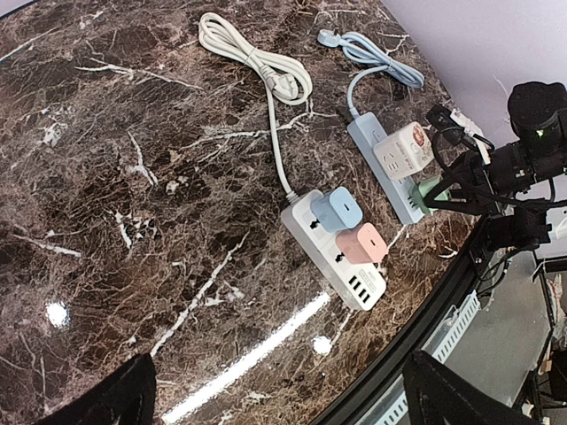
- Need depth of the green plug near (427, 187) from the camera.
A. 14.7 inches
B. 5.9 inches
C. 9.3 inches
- A
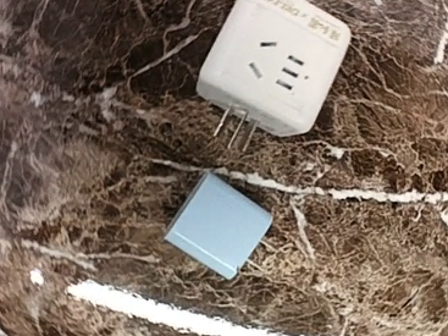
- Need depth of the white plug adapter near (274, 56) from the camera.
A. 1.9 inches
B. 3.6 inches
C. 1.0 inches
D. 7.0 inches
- D
